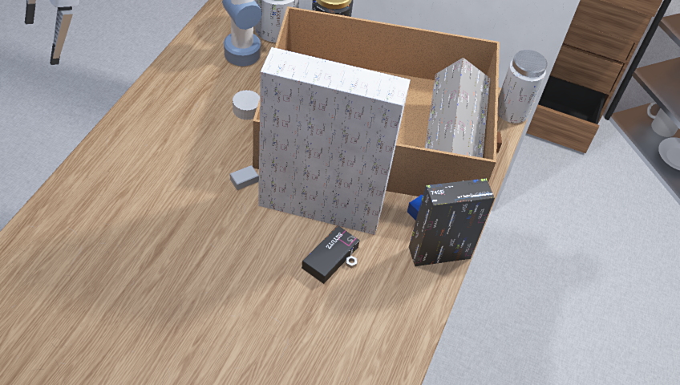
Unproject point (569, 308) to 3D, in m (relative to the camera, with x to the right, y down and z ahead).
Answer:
(0.635, 0.320, 2.186)

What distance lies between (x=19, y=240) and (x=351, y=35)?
2.275 feet

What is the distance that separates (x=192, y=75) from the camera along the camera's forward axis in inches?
59.35

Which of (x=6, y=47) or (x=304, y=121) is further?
(x=6, y=47)

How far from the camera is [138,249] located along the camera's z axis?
125.5 centimetres

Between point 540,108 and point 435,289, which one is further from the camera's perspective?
point 540,108

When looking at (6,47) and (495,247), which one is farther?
(6,47)

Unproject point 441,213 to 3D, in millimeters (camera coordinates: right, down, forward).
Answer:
(151, 32, 1176)

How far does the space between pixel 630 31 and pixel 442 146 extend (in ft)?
3.87

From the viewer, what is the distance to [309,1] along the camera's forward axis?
2.08 metres

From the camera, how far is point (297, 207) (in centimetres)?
130.7

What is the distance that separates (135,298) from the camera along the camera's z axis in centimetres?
120.1

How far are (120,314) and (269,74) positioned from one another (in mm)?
424

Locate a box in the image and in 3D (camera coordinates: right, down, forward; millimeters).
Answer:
(330, 254), at (-15, 99, 1255)

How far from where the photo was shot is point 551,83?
2619mm

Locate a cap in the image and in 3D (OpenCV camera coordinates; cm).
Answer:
[245, 104], at (-17.1, -16.0, 143.8)

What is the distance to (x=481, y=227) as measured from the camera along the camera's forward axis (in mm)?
1231

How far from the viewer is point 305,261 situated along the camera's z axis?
4.076ft

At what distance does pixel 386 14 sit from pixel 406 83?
956mm
